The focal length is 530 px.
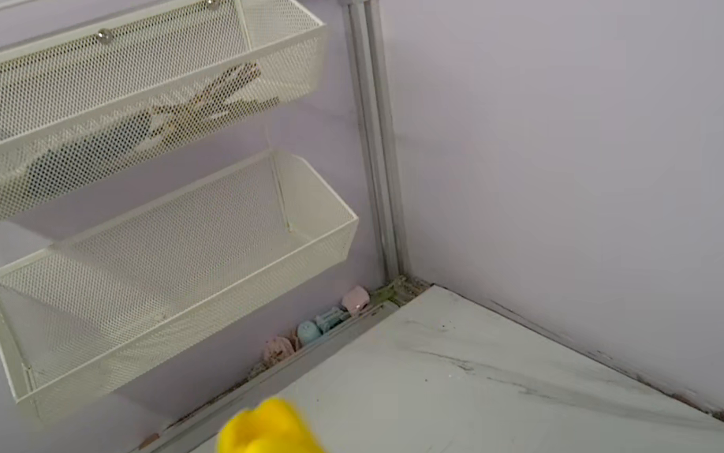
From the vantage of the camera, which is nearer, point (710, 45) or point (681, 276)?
point (710, 45)

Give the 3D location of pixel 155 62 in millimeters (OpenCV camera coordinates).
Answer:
(-200, -149, 479)

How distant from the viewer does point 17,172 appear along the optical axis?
313mm

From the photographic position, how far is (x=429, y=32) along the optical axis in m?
0.597

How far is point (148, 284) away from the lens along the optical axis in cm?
51.9

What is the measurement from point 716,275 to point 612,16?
0.662 feet

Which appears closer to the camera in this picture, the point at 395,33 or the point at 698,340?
the point at 698,340

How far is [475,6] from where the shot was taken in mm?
543

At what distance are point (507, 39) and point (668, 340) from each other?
0.284 meters

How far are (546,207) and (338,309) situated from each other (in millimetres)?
298

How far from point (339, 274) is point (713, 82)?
17.63 inches

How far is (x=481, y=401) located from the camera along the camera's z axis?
566mm

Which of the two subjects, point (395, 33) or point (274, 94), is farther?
point (395, 33)

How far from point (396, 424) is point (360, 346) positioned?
11.7cm

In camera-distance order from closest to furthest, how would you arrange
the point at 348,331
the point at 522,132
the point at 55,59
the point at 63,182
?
1. the point at 63,182
2. the point at 55,59
3. the point at 522,132
4. the point at 348,331

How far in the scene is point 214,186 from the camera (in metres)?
0.544

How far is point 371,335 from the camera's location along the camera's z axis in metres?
0.666

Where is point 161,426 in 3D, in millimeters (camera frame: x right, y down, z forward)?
(-246, 228, 619)

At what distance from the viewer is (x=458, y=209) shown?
2.203 ft

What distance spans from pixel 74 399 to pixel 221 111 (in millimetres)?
247

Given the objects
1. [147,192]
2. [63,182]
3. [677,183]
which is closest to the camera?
[63,182]

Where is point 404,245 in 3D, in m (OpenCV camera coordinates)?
(0.050, 0.022, 0.775)

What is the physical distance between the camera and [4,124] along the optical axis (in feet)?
1.313
